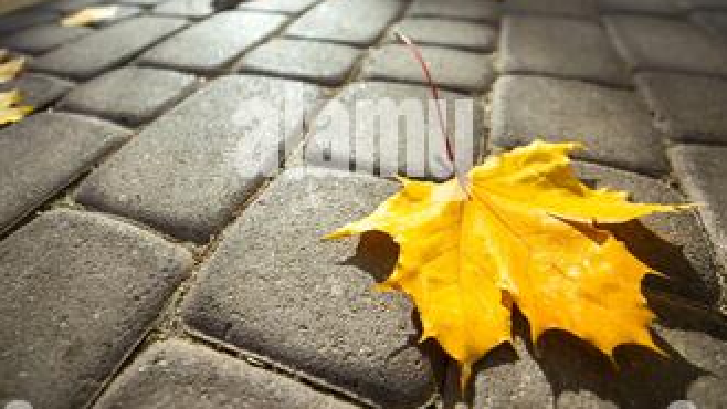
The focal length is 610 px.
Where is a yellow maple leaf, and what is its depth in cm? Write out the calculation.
Location: (513, 257)
Edge pixels: (328, 235), (650, 270)
Span in pixels = √((650 − 328)² + (270 − 235)²) = 324 px
Physical span ≈ 13.0 cm
Depth = focal length × physical span / span in pixels = 610 × 13.0 / 324 = 24.5 cm
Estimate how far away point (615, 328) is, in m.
0.225
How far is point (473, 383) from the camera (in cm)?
22.0
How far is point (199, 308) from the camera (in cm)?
25.1
